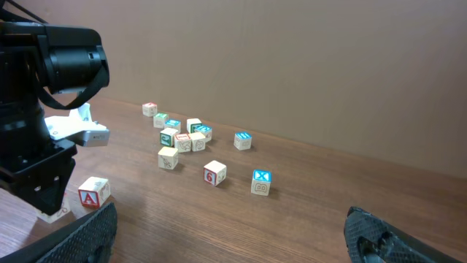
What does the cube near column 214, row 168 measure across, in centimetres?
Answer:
The width of the cube near column 214, row 168 is 3.7 cm.
